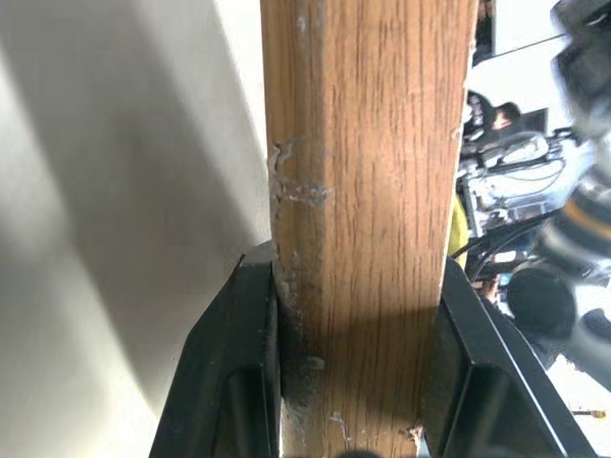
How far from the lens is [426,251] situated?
0.199ft

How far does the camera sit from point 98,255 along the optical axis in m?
0.10

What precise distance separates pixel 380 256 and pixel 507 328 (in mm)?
25

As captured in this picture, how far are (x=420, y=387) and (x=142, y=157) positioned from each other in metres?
0.10

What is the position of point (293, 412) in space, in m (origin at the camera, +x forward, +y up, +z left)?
(0.074, -0.034, 0.002)

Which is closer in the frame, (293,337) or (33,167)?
(293,337)

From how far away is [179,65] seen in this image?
0.463 feet

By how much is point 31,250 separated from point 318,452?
0.07 meters

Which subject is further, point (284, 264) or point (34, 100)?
point (34, 100)

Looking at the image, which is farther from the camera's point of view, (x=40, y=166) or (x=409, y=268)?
(x=40, y=166)

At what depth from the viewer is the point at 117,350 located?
0.10m

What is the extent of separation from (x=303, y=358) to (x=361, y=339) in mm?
10

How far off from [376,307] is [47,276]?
76mm

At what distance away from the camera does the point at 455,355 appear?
0.06 meters

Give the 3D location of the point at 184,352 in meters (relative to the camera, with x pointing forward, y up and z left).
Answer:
(0.060, -0.019, 0.018)

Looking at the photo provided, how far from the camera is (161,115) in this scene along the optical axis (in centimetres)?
13.1

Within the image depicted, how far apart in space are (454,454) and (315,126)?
5.6 centimetres

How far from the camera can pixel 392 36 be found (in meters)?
0.05

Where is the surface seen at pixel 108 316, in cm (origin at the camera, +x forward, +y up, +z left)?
(10.2, -2.3, 5.0)

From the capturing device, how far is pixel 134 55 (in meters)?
0.12

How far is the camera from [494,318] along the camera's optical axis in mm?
66
